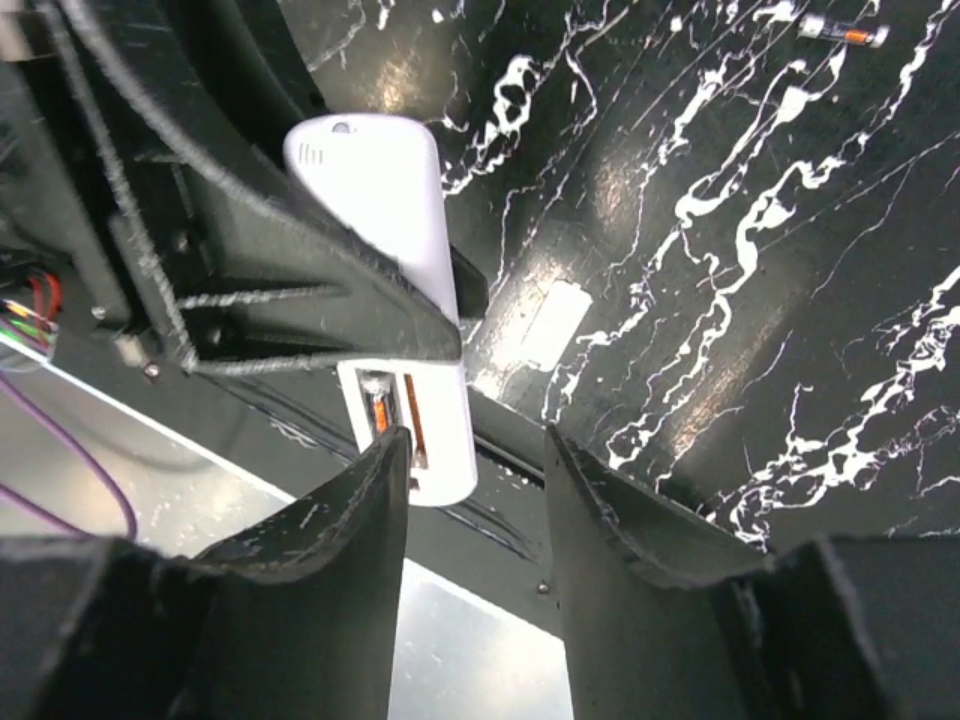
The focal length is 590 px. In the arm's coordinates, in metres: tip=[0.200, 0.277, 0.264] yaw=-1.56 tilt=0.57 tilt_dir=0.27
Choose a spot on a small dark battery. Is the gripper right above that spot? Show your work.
Small dark battery: pixel (815, 26)
Going straight down, the gripper lands at: (547, 275)
Offset right in the image ≈ 0.141 m
Offset up in the image ≈ 0.138 m
Image right, in the arm's axes = (cos(yaw), sin(yaw)) = (cos(-1.56), sin(-1.56)) = (0.011, -1.000)
Image up, in the arm's axes = (-sin(yaw), cos(yaw)) = (1.000, 0.011)
Move = offset right × image right + offset up × image up = 0.141 × (0.011, -1.000) + 0.138 × (1.000, 0.011) = (0.140, -0.139) m
New position = tip + move = (0.200, 0.277) + (0.140, -0.139) = (0.340, 0.138) m
Length of the move = √(0.140² + (-0.139)²) = 0.197 m
Lined up (within 0.02 m)? 0.197 ≥ 0.02, so no
